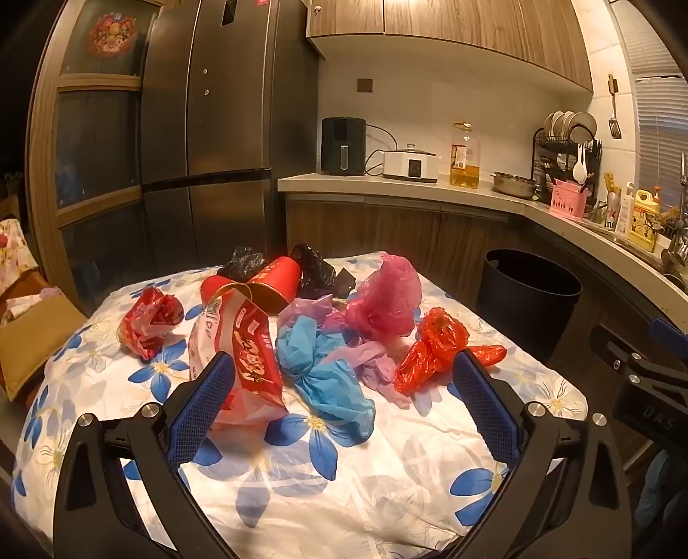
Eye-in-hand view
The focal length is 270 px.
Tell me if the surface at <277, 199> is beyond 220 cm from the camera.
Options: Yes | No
No
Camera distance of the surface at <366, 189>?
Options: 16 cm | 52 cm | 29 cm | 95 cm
95 cm
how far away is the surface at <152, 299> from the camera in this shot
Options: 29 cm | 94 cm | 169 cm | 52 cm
29 cm
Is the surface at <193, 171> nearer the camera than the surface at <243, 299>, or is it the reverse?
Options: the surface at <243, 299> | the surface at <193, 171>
the surface at <243, 299>
